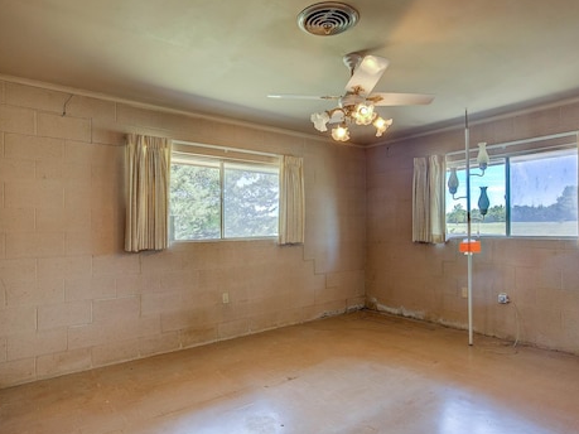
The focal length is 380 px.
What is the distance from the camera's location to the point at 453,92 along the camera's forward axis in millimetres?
3567

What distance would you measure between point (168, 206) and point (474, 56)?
298 cm

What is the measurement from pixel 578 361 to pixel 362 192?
329cm

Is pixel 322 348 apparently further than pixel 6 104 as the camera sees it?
Yes

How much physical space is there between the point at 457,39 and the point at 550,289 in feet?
9.49

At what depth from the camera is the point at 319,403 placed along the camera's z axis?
2762 millimetres

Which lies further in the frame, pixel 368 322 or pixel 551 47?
pixel 368 322

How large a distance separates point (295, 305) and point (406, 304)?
1.59 meters

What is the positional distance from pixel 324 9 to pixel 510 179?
3.27 m

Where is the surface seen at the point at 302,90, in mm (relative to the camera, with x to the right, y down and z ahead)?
(112, -1151, 3451)

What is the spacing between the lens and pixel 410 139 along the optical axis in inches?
207

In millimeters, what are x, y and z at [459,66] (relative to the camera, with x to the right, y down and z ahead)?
(1323, -1170, 2974)

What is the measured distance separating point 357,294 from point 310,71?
3.70 metres

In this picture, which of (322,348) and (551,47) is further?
(322,348)

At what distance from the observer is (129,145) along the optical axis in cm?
360

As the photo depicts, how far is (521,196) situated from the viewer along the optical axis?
13.8ft

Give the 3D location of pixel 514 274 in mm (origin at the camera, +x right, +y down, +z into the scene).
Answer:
(2510, 646, 4234)

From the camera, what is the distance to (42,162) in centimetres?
322

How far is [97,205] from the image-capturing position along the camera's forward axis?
11.5 feet

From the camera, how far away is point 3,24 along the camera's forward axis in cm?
230

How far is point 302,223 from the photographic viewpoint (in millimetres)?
4952

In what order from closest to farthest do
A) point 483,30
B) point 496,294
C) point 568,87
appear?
point 483,30, point 568,87, point 496,294

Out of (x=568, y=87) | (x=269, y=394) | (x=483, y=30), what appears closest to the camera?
(x=483, y=30)
